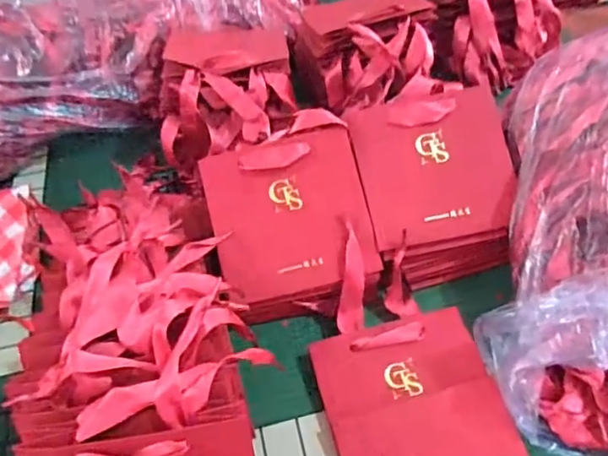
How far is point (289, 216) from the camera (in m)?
0.489
